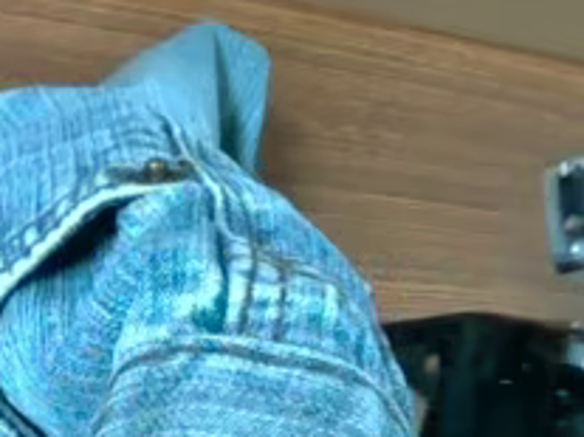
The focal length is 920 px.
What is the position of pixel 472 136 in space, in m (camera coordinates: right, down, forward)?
(0.095, -0.042, 0.474)

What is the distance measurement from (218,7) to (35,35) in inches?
3.35

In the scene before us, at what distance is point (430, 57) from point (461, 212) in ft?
0.28

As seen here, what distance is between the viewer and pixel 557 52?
0.50m

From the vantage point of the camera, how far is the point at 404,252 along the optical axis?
437 mm

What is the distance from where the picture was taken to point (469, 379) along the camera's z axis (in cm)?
28.0

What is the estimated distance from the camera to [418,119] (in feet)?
1.53

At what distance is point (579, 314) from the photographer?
1.500 feet

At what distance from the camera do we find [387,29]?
48.0 centimetres

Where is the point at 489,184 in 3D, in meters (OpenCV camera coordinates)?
(0.102, -0.017, 0.466)

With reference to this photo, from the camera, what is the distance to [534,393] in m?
0.28

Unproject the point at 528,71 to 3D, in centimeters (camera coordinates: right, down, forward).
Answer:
(13.2, -8.1, 50.2)

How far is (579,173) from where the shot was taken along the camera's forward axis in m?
0.29

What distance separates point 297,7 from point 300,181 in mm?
93

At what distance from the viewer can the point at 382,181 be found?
1.467 ft
